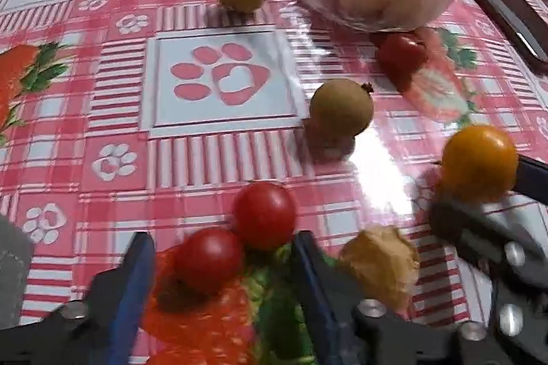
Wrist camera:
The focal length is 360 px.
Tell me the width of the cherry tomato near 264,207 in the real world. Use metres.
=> I'd estimate 0.020 m.
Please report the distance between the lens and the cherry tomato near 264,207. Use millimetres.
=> Looks like 112 mm.
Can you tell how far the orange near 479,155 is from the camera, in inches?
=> Estimated at 4.4 in.
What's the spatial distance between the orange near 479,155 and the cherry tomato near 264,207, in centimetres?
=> Close to 8.7 cm.
